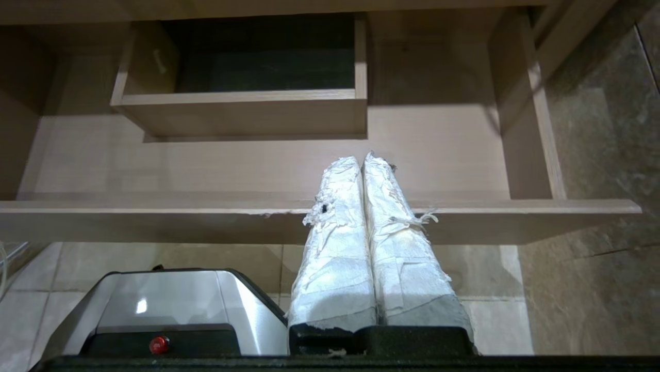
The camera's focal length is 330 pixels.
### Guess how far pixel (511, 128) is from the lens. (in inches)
Approx. 22.2in.

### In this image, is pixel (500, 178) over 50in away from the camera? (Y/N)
N.

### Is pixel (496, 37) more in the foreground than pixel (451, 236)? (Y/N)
N.

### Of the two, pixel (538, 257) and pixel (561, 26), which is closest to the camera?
Pixel (561, 26).

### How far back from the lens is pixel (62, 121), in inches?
Approx. 26.6in.

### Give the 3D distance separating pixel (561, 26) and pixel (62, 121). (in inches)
Approx. 36.8in.

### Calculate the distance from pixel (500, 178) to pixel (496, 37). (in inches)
Approx. 10.7in.

